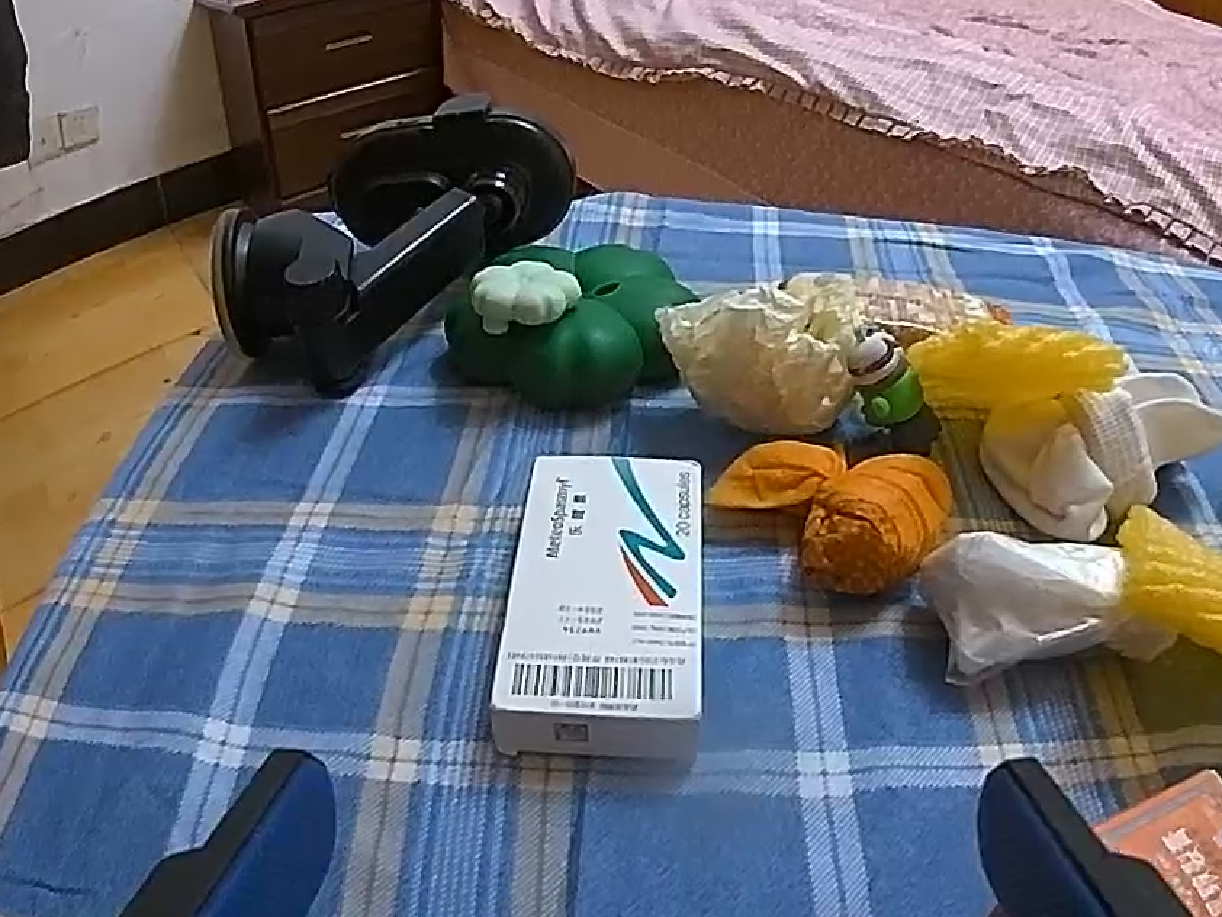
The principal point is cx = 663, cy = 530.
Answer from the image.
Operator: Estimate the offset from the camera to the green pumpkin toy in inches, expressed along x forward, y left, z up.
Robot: [11.9, 1.3, 2.6]
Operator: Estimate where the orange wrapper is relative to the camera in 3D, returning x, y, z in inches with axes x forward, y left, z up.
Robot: [9.4, -2.1, 0.1]
